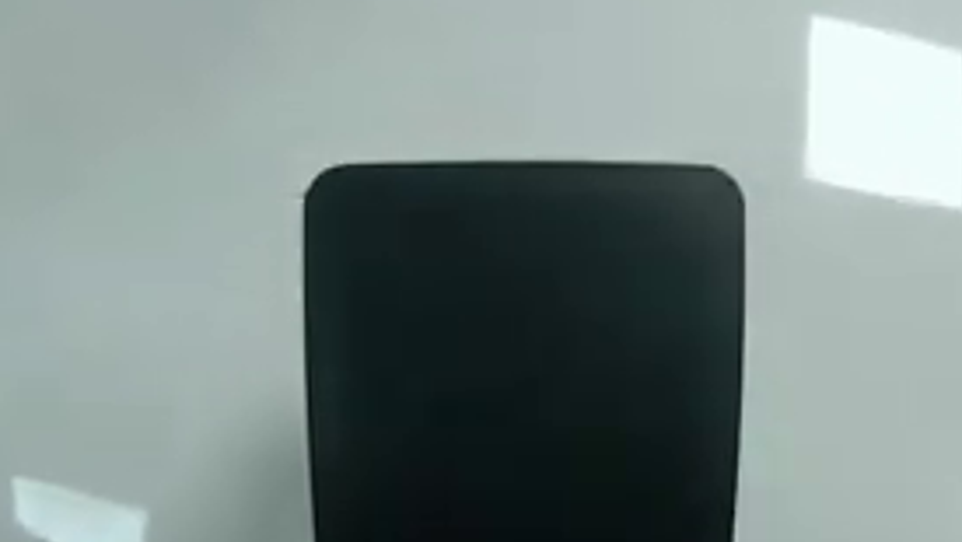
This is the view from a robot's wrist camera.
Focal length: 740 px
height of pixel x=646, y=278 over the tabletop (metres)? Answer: 0.106 metres
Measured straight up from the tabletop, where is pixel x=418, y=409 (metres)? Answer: 0.106 metres
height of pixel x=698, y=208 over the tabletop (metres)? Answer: 0.107 metres
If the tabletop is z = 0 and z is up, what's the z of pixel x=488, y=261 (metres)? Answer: 0.107 metres
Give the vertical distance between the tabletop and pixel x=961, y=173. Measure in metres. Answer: 0.000 metres
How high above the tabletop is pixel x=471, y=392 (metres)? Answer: 0.106 metres
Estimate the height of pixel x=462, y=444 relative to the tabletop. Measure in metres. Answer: 0.105 metres
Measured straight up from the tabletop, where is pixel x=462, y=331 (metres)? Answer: 0.107 metres
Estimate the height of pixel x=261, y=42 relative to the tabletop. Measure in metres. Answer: 0.000 metres
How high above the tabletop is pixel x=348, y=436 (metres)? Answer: 0.106 metres
